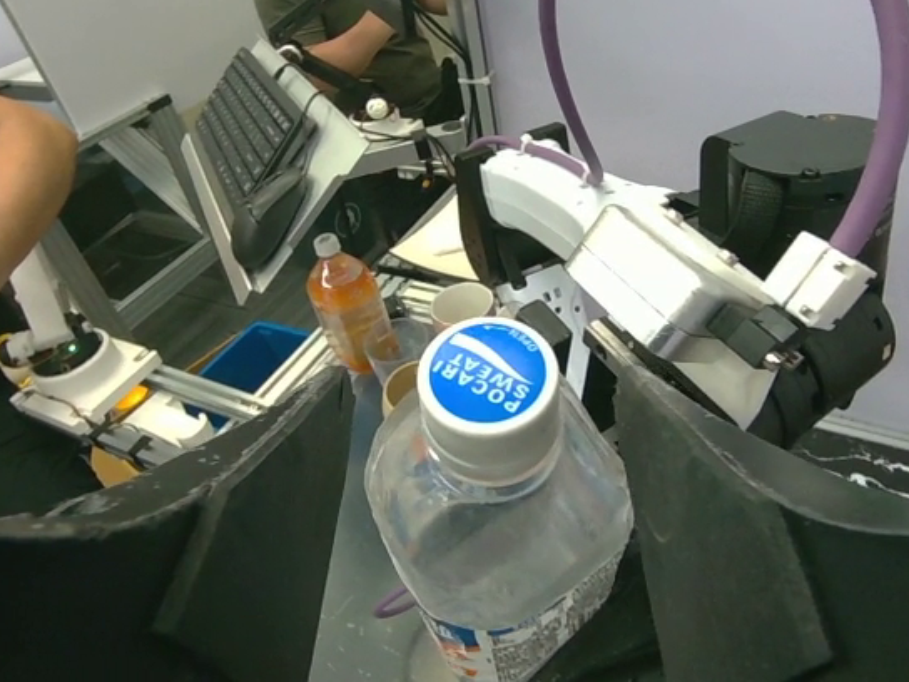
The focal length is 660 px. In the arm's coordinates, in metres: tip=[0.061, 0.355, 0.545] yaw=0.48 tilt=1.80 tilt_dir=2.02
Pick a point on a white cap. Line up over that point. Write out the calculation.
White cap: pixel (488, 371)
Going straight down, the gripper lands at: (478, 373)
Gap right in the picture ≈ 0.004 m
Gap up in the picture ≈ -0.011 m
Picture right, in the arm's axes = (cos(yaw), sin(yaw)) = (cos(0.48), sin(0.48)) = (0.887, 0.462)
Picture up, in the arm's axes = (-sin(yaw), cos(yaw)) = (-0.462, 0.887)
Move = gap right × picture right + gap up × picture up = 0.004 × (0.887, 0.462) + (-0.011) × (-0.462, 0.887) = (0.009, -0.008) m
Target = tip + move = (0.061, 0.355) + (0.009, -0.008) = (0.070, 0.347) m
Distance to move = √(0.009² + (-0.008)²) = 0.012 m
Lined up before the move (within 0.02 m)? 0.012 < 0.02, so yes
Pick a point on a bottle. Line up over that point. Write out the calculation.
Bottle: pixel (497, 488)
Going straight down, the gripper lands at: (478, 373)
Gap right in the picture ≈ 0.002 m
Gap up in the picture ≈ -0.022 m
Picture right, in the arm's axes = (cos(yaw), sin(yaw)) = (cos(0.48), sin(0.48)) = (0.887, 0.462)
Picture up, in the arm's axes = (-sin(yaw), cos(yaw)) = (-0.462, 0.887)
Move = gap right × picture right + gap up × picture up = 0.002 × (0.887, 0.462) + (-0.022) × (-0.462, 0.887) = (0.012, -0.019) m
Target = tip + move = (0.061, 0.355) + (0.012, -0.019) = (0.073, 0.336) m
Distance to move = √(0.012² + (-0.019)²) = 0.022 m
Lined up before the move (within 0.02 m)? 0.022 ≥ 0.02, so no
